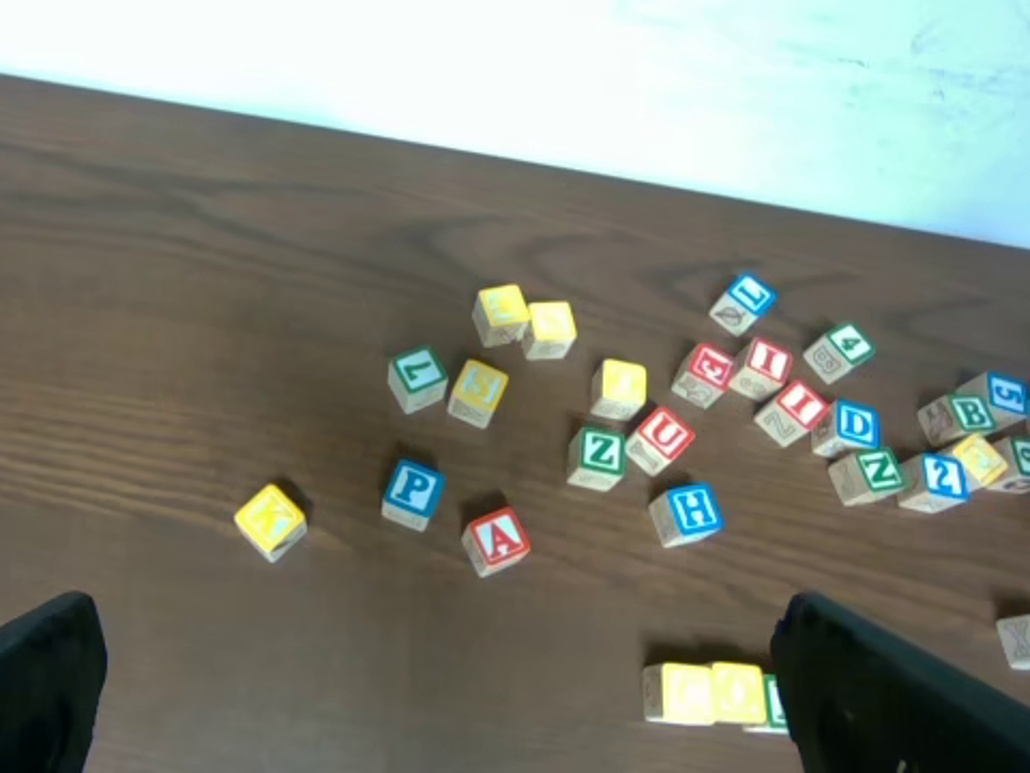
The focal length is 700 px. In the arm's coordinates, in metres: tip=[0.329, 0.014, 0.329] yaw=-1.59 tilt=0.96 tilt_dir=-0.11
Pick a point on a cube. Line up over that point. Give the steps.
Cube: pixel (269, 518)
Going straight down, the gripper lands at: (353, 729)
Error right in the image ≈ -0.056 m
Error up in the image ≈ 0.110 m
Image right, in the arm's axes = (cos(yaw), sin(yaw)) = (cos(-1.59), sin(-1.59)) = (-0.019, -1.000)
Image up, in the arm's axes = (-sin(yaw), cos(yaw)) = (1.000, -0.019)
Move = error right * image right + error up * image up = -0.056 * (-0.019, -1.000) + 0.110 * (1.000, -0.019) = (0.111, 0.054) m
Goal = tip + move = (0.329, 0.014) + (0.111, 0.054) = (0.440, 0.068) m
Distance to move = sqrt(0.111^2 + 0.054^2) = 0.123 m
Lined up before the move (within 0.02 m)? 0.123 >= 0.02, so no
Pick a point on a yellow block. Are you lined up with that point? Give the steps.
Yellow block: pixel (741, 705)
Going straight down, the gripper lands at: (353, 729)
Error right in the image ≈ 0.216 m
Error up in the image ≈ 0.013 m
Image right, in the arm's axes = (cos(yaw), sin(yaw)) = (cos(-1.59), sin(-1.59)) = (-0.019, -1.000)
Image up, in the arm's axes = (-sin(yaw), cos(yaw)) = (1.000, -0.019)
Move = error right * image right + error up * image up = 0.216 * (-0.019, -1.000) + 0.013 * (1.000, -0.019) = (0.009, -0.216) m
Goal = tip + move = (0.329, 0.014) + (0.009, -0.216) = (0.338, -0.202) m
Distance to move = sqrt(0.009^2 + (-0.216)^2) = 0.216 m
Lined up (within 0.02 m)? 0.216 >= 0.02, so no
